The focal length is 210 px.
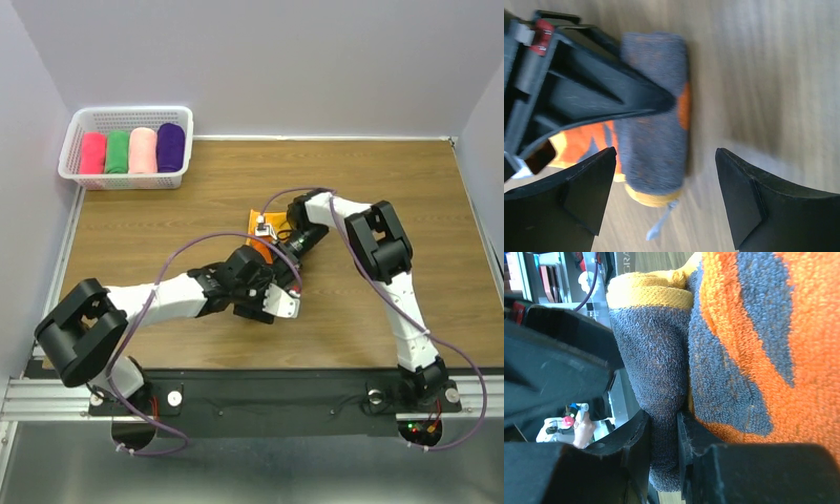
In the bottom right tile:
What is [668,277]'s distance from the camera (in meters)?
0.112

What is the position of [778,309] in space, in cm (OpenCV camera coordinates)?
(3.4, -2.2, 6.6)

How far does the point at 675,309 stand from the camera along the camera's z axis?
4.20 inches

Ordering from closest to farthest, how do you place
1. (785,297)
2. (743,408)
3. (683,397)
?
(785,297)
(743,408)
(683,397)

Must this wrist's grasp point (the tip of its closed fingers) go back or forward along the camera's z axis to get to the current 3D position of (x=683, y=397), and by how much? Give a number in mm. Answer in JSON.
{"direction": "back", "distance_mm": 31}

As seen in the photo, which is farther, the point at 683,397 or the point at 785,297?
the point at 683,397

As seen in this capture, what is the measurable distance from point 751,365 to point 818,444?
34 mm

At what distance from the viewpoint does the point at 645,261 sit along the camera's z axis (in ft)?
0.622

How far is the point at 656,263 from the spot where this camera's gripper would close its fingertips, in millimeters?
114

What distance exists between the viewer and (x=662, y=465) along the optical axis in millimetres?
124

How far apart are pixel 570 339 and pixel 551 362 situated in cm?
9.4

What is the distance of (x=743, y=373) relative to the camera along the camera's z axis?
0.274ft

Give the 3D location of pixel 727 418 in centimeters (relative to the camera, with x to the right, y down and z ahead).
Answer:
(2.5, 1.8, 9.5)

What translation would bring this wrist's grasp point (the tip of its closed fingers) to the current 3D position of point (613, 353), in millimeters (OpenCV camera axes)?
(-47, -41, 32)

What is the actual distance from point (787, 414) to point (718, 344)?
3.7 centimetres

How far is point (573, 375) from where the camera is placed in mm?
101

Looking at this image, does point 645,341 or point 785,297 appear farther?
point 645,341

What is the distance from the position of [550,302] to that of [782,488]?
1966 mm

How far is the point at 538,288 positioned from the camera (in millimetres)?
1602

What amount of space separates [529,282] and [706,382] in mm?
1963

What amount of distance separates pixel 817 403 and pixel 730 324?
40mm

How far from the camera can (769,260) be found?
0.065 meters

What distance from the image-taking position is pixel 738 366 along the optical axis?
0.274 ft

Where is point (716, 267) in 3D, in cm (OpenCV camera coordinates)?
(1.6, -4.1, 7.6)

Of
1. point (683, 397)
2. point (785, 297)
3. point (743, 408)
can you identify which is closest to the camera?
point (785, 297)

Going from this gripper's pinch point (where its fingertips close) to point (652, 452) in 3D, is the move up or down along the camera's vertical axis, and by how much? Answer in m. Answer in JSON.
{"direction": "down", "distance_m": 0.024}

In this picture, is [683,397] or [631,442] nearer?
[631,442]
